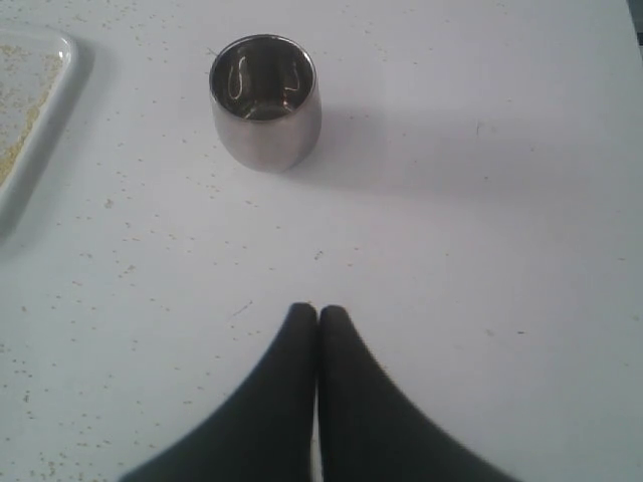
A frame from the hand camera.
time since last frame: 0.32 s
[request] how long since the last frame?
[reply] It's been 0.32 s since the last frame.
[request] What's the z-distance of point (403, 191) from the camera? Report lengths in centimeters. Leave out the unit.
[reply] 36.3
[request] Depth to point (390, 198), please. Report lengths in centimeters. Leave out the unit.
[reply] 36.1
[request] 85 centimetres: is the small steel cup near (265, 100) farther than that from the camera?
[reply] nope
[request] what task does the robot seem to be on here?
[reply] Possibly handling the metal cup, maybe pouring grains
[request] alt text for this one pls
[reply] Wrist camera view of a metal cup and a partly visible white tray on a speckled white table.
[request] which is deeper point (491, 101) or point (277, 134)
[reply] point (491, 101)
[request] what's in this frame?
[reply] A shiny metal cup stands on a white surface scattered with small specks, with part of a white tray at the left edge and dark gripper fingers at the bottom.
